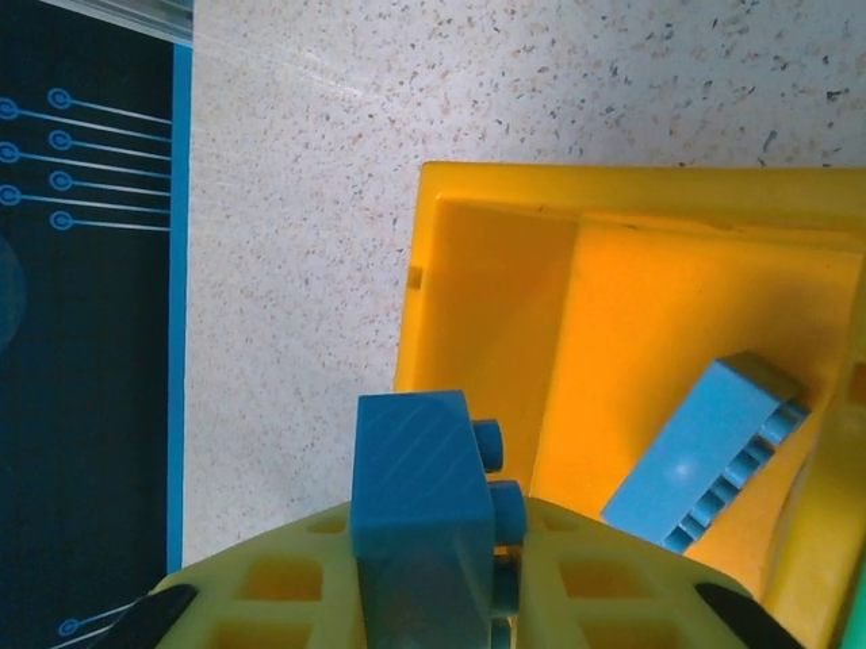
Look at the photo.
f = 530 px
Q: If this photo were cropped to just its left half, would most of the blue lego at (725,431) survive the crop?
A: no
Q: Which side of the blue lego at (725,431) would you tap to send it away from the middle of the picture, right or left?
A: left
